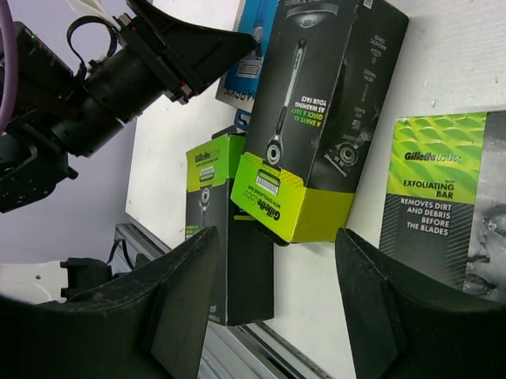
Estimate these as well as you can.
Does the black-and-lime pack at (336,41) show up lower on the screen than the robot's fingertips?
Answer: No.
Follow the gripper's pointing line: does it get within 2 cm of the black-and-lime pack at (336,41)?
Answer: no
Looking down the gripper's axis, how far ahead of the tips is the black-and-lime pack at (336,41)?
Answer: 0.141 m.
